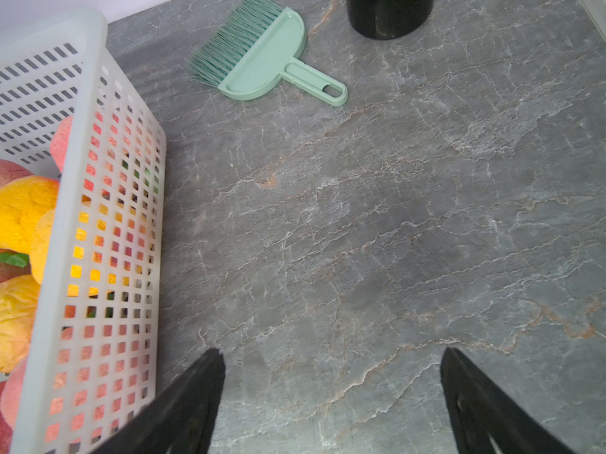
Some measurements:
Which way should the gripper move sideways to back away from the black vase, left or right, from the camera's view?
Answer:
left
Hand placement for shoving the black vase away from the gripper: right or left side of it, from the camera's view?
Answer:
left
